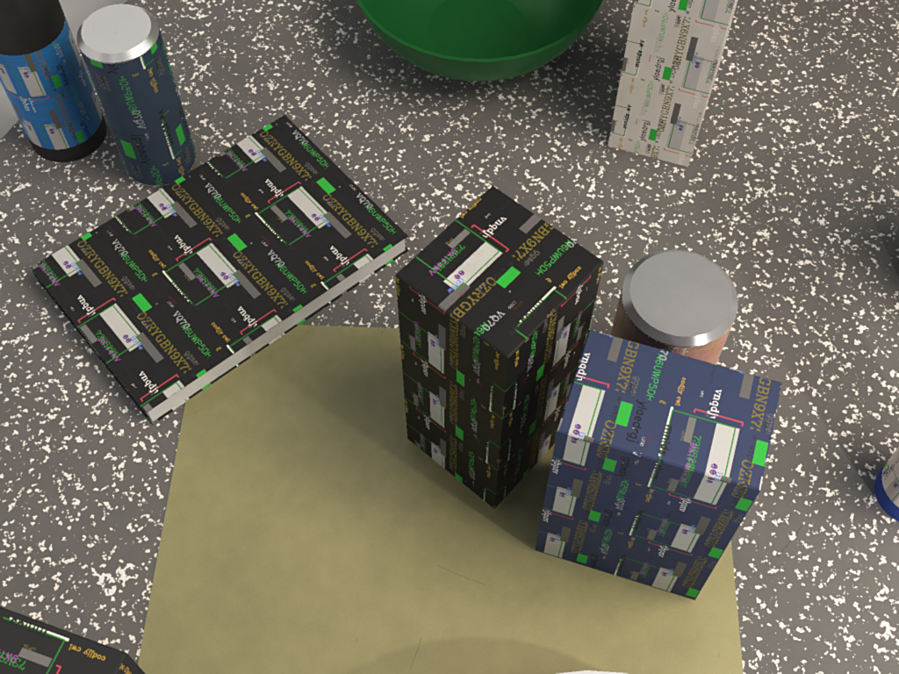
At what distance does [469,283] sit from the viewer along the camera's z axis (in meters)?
0.56

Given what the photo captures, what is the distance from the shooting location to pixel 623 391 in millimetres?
557

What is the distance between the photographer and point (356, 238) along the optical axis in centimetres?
78.7

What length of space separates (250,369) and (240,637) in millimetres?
181

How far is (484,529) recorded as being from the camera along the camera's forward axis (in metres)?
0.69

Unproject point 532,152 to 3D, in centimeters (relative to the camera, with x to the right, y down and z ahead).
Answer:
(6.3, -14.0, 85.1)

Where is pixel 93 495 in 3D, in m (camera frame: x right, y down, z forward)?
(-0.224, 0.100, 0.707)

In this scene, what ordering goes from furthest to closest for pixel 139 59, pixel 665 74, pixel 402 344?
pixel 665 74, pixel 139 59, pixel 402 344

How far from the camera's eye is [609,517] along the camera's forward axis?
610mm

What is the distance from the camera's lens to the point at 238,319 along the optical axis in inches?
29.63

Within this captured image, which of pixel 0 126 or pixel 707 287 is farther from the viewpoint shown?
pixel 0 126

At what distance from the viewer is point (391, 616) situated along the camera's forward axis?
66.7 cm

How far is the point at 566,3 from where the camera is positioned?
902 millimetres

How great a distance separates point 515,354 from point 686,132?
34.0 centimetres

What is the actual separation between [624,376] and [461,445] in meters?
0.14

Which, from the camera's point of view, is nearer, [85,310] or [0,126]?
[85,310]

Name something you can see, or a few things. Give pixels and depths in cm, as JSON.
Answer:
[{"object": "book", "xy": [219, 265], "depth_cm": 77.5}, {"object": "can", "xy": [137, 93], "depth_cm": 74.7}]

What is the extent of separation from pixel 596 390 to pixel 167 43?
0.53 metres
